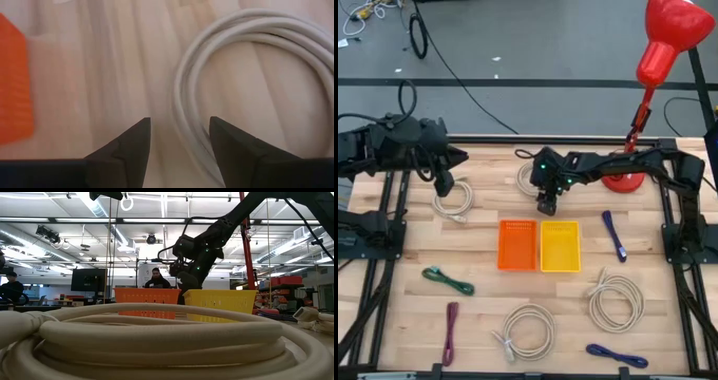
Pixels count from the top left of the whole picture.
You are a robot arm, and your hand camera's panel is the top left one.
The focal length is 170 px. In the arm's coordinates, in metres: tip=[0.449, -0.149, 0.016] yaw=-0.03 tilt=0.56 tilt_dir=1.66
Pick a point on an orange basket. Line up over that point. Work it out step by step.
Orange basket: at (12, 83)
Spot straight below the gripper: (181, 124)
Offset right in the image ~ -0.116 m
Offset up in the image ~ 0.028 m
Image right, in the arm's axes = (cos(yaw), sin(yaw)) = (cos(-0.03), sin(-0.03)) = (1.000, -0.030)
Image up, in the arm's axes = (-sin(yaw), cos(yaw)) = (0.030, 1.000)
Move = offset right * image right + offset up * image up = -0.116 * (1.000, -0.030) + 0.028 * (0.030, 1.000) = (-0.115, 0.031) m
New position = tip + move = (0.449, -0.149) + (-0.115, 0.031) = (0.334, -0.118) m
Length of the move = sqrt((-0.115)**2 + 0.031**2) = 0.119 m
Lined up to begin with (within 0.02 m)? 0.119 >= 0.02, so no
